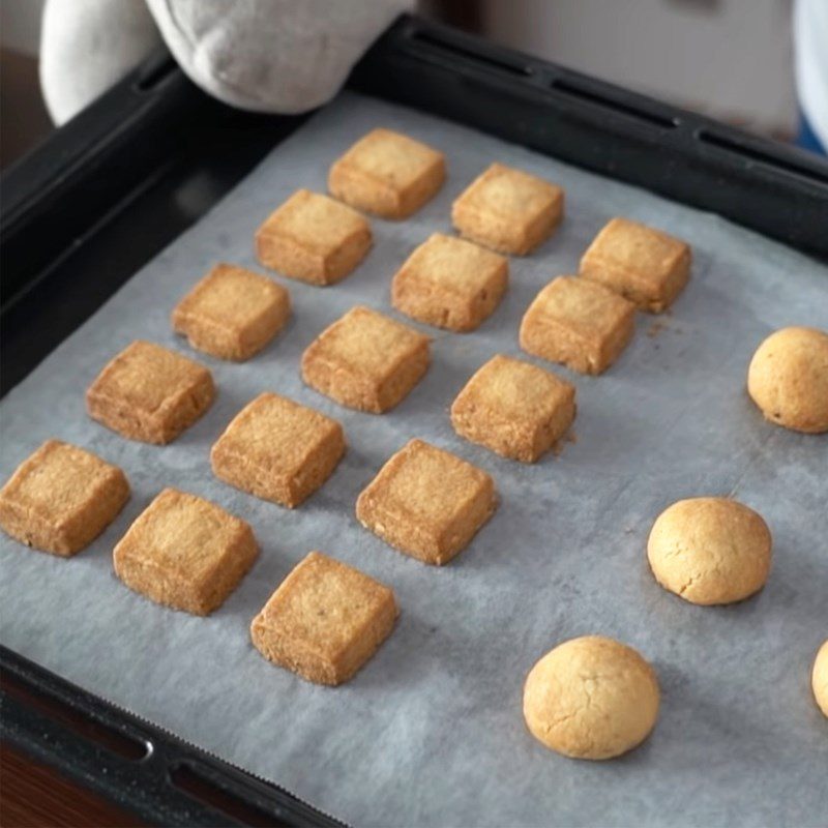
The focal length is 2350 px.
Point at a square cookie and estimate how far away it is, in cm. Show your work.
Position in the image: (324, 620)
Edges: (254, 645), (393, 595)
Size in the image = √((393 − 254)² + (645 − 595)²) = 148 px
Physical size ≈ 4.3 cm
Distance from the camera = focal length × physical size / size in the image = 2350 × 4.3 / 148 = 68.3 cm
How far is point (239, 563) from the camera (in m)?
0.70
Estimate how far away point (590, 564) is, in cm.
69.8
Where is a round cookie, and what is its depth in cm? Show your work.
Position in the image: (591, 699)
Edges: (524, 702), (658, 695)
Size in the image = √((658 − 524)² + (702 − 695)²) = 134 px
Physical size ≈ 3.7 cm
Distance from the camera = focal length × physical size / size in the image = 2350 × 3.7 / 134 = 64.9 cm
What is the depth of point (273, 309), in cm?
77.2
